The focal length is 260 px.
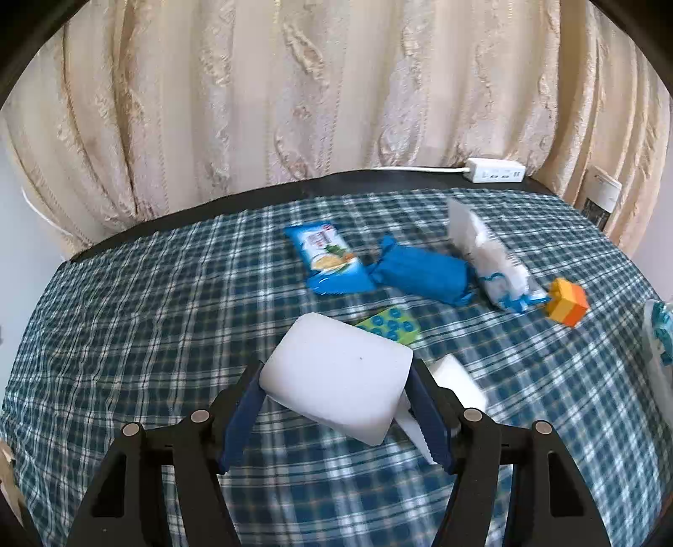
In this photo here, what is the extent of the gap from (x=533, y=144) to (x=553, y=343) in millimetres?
521

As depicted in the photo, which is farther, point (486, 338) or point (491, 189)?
point (491, 189)

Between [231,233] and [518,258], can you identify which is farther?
[231,233]

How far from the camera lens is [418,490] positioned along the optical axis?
116 mm

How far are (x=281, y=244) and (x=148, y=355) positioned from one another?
18.6 cm

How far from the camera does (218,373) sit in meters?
0.177

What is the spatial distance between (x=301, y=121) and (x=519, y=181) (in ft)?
1.622

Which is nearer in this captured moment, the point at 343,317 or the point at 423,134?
the point at 343,317

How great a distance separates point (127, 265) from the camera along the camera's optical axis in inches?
11.03

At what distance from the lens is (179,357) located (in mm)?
186

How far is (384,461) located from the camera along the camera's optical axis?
132 mm

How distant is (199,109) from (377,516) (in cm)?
46.8

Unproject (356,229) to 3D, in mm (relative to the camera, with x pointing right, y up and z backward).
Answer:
(22, 80, -301)

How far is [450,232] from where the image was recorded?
0.265m

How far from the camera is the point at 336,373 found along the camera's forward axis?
0.341ft

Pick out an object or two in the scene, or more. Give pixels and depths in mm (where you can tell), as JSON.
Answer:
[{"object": "curtain", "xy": [295, 93], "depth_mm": 287}, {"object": "green brick", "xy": [389, 326], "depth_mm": 186}, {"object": "plaid cloth", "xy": [126, 337], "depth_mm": 198}, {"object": "light blue snack pack", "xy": [330, 263], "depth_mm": 227}, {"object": "orange-and-yellow block", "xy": [568, 301]}, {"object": "white sponge", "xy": [337, 377], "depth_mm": 103}]

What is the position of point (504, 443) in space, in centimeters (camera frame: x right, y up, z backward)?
(5.4, -4.8, -6.1)

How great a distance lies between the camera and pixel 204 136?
0.290 metres
